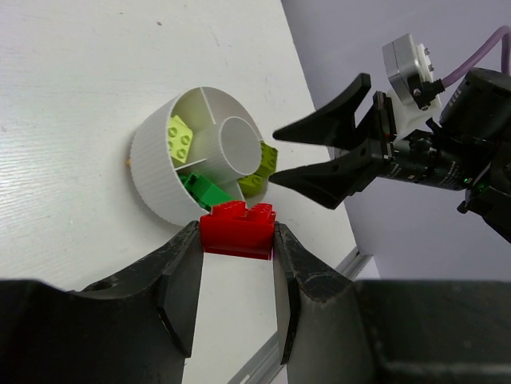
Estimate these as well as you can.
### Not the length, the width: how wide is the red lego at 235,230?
roughly 3.2cm

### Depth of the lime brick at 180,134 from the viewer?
roughly 32.0cm

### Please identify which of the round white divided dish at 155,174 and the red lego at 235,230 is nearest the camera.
the red lego

